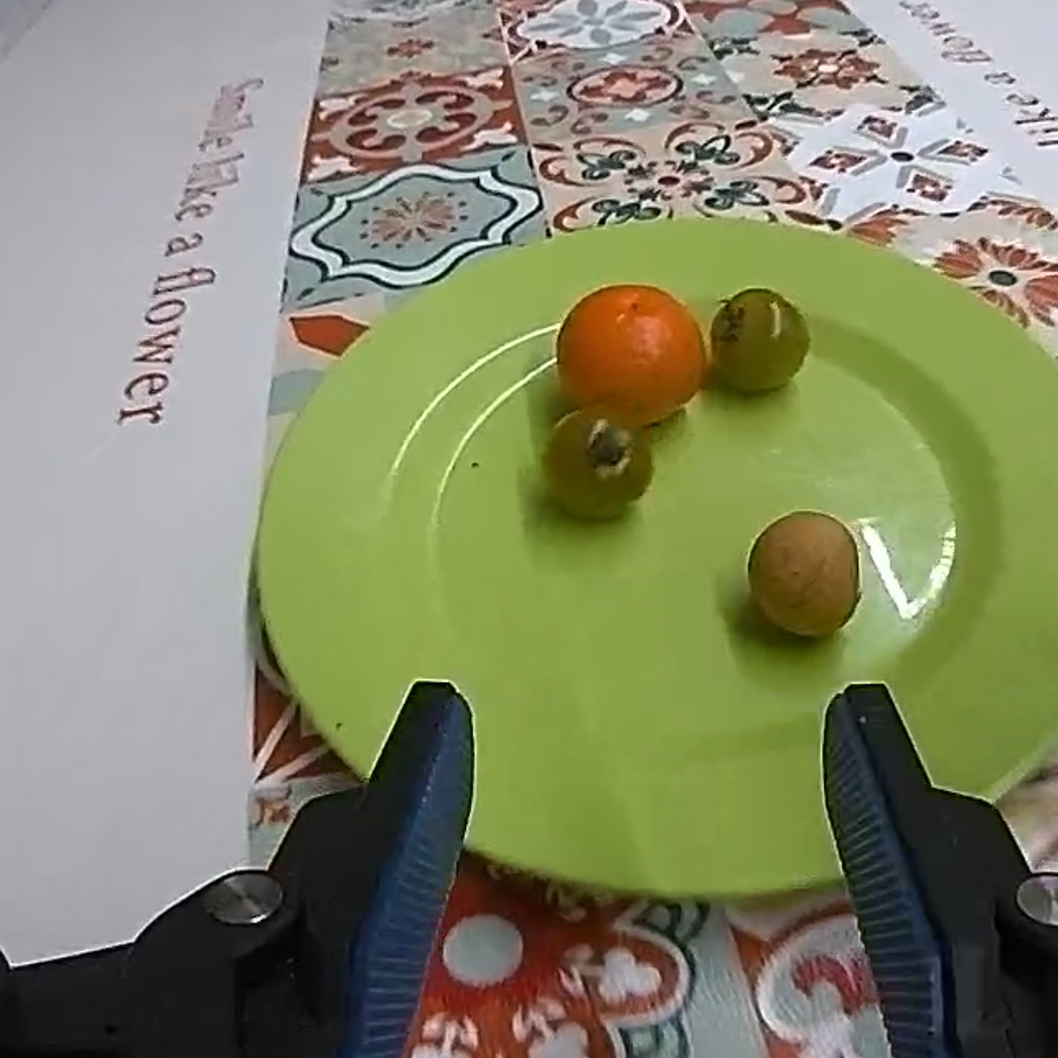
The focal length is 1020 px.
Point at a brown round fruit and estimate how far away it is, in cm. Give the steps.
Location: (801, 564)
Opposite edges: (804, 513), (804, 638)
Size in the image = 638 − 513 = 125 px
True size ≈ 2.8 cm
Distance = focal length × true size / size in the image = 1020 × 2.8 / 125 = 22.8 cm
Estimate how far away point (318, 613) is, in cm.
22.3
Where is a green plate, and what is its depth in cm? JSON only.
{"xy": [645, 727], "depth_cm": 21.5}
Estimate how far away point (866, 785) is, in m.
0.10
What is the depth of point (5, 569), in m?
0.26
